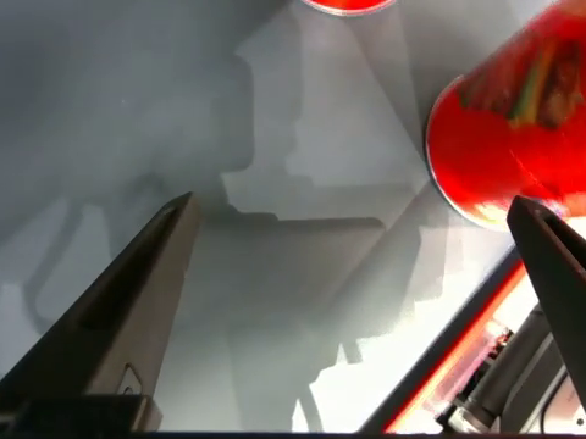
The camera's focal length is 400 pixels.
the depth at the surface at (x=254, y=266)? Use a full sentence.
The distance between the lens and the surface at (x=254, y=266) is 6 inches.
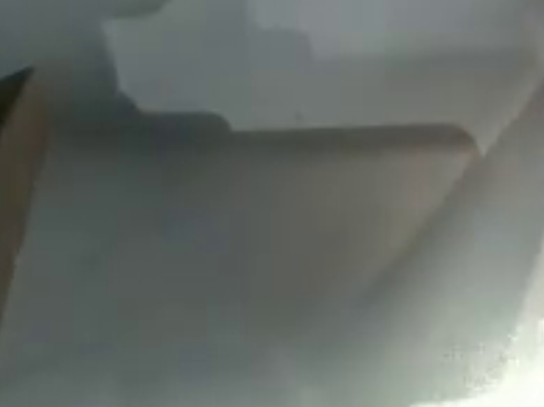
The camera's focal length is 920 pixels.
the depth at the surface at (x=484, y=397)? Use a full sentence.
The distance between the lens and the surface at (x=484, y=397) is 6 inches.
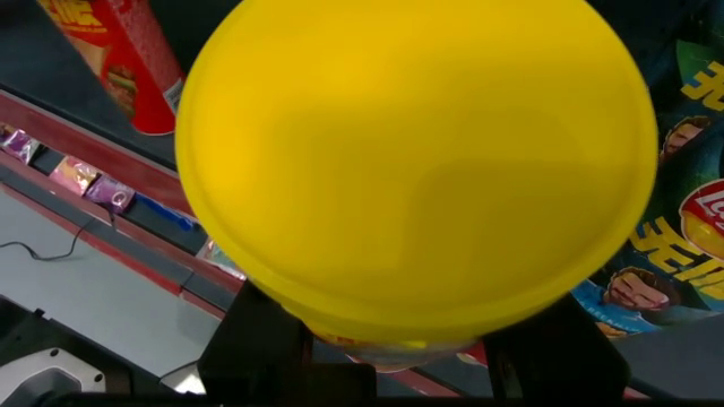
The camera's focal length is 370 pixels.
the depth at the surface at (x=43, y=50)? Use a full sentence.
The distance between the lens and the surface at (x=43, y=50) is 18 inches.
